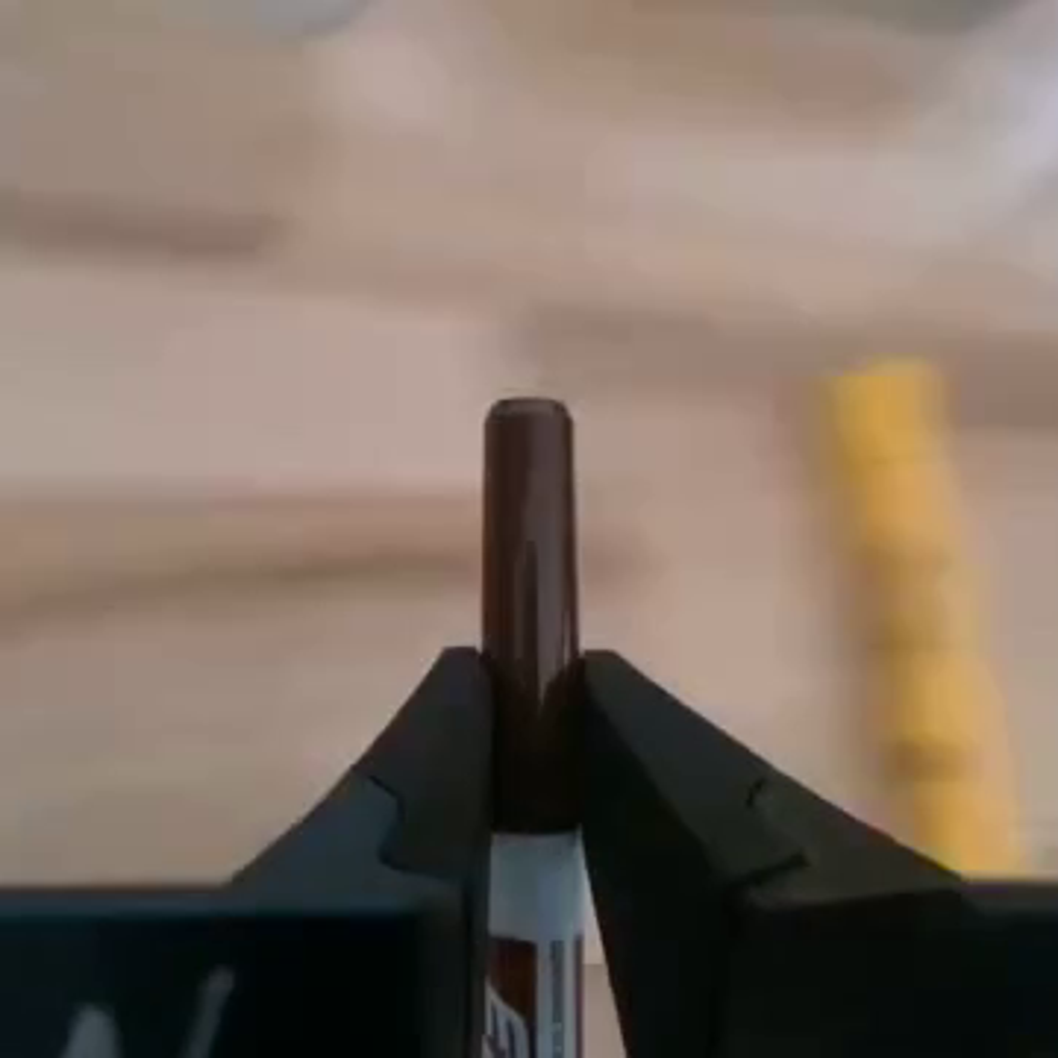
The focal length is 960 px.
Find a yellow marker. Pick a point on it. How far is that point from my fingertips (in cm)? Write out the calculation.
Where the fingertips would meet: at (539, 704), depth ≈ 11.0 cm
Yellow marker: at (950, 759), depth ≈ 20.5 cm
Forward = object depth - fingertip depth = 20.5 - 11.0 = 9.5 cm
Right of the fingertips ≈ 9.8 cm
Down from the fingertips ≈ 2.9 cm
Distance = sqrt(forward^2 + right^2 + down^2) = sqrt(9.5^2 + 9.8^2 + 2.9^2) = 14.0 cm
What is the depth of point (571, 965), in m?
0.100
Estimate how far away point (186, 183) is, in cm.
18.3
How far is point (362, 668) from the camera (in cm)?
17.4
